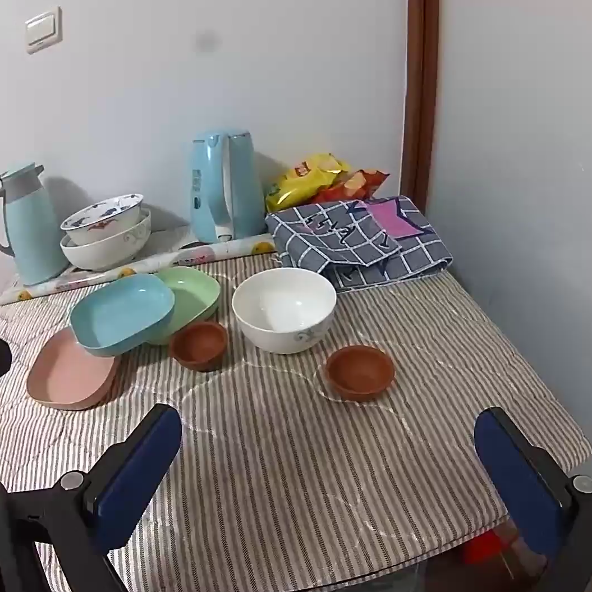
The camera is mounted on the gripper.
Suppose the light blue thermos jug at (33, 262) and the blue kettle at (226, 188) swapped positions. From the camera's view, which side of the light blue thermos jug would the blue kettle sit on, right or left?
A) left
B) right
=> A)
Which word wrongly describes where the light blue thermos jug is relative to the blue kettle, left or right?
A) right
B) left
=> A)
